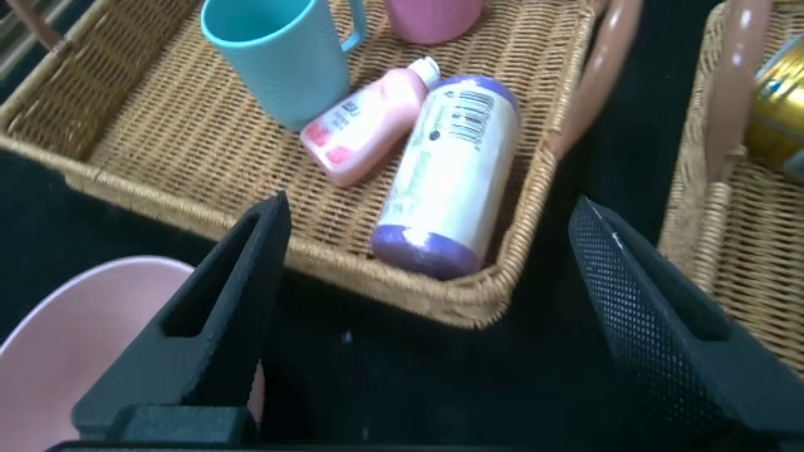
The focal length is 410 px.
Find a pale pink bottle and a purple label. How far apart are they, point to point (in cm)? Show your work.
Pale pink bottle: pixel (371, 113), depth ≈ 27.8 cm
Purple label: pixel (454, 170), depth ≈ 22.2 cm
Gap across the image ≈ 6.8 cm
Depth gap = 27.8 - 22.2 = 5.6 cm
Total distance = sqrt(gap across the image^2 + depth gap^2) = sqrt(6.8^2 + 5.6^2) = 8.8 cm
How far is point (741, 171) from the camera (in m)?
0.256
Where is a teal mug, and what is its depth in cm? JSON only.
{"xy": [271, 50], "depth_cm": 23.6}
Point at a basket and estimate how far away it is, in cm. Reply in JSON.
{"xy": [150, 163], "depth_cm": 34.2}
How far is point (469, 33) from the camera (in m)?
0.332
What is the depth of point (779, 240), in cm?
23.7
